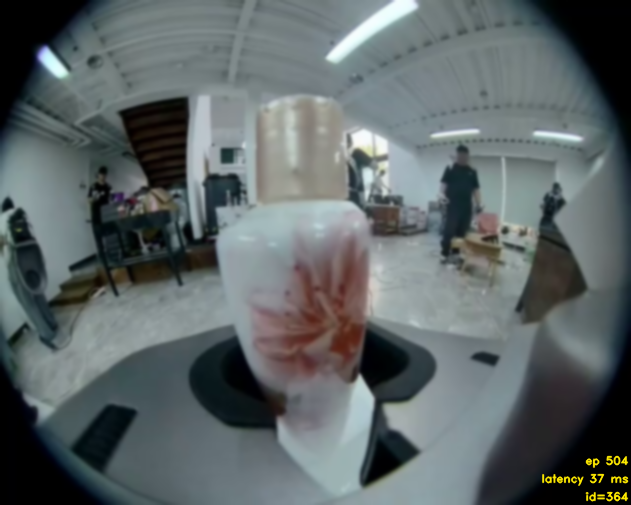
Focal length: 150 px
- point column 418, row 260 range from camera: 1.91 meters.
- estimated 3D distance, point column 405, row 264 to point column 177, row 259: 3.12 meters.
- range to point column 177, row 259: 1.63 meters.
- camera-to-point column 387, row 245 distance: 2.74 meters.
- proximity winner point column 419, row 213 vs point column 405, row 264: Point column 405, row 264.
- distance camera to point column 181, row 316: 0.91 meters.
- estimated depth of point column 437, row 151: 3.61 meters.
